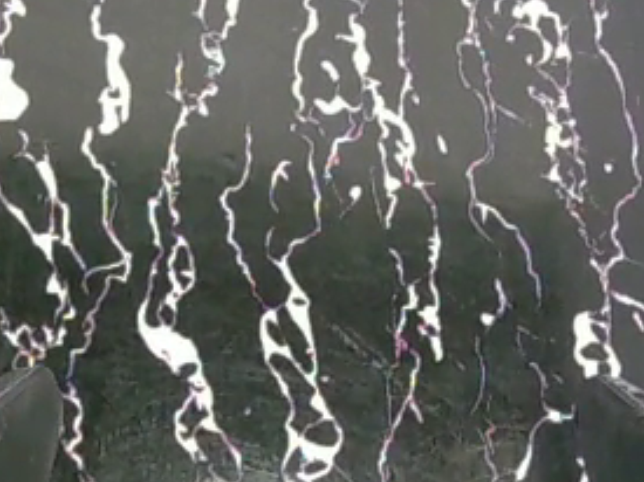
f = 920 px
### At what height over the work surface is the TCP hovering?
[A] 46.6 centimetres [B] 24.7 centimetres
[B] 24.7 centimetres

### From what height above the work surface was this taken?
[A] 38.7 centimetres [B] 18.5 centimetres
[A] 38.7 centimetres

